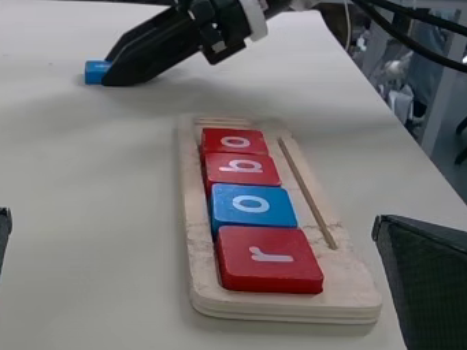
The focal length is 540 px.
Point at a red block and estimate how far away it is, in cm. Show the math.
Pixel: (270, 261)
Edge pixels: (219, 259), (317, 262)
Apparent size = √((317 - 219)² + (262 - 259)²) = 98 px
Physical size ≈ 3.3 cm
Distance from the camera = focal length × physical size / apparent size = 540 × 3.3 / 98 = 18.2 cm
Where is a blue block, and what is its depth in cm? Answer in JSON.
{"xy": [236, 204], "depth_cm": 20.3}
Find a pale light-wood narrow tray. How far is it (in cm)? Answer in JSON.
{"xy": [349, 300], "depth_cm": 17.0}
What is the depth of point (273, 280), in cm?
16.8
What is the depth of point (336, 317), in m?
0.169
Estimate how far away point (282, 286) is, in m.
0.168
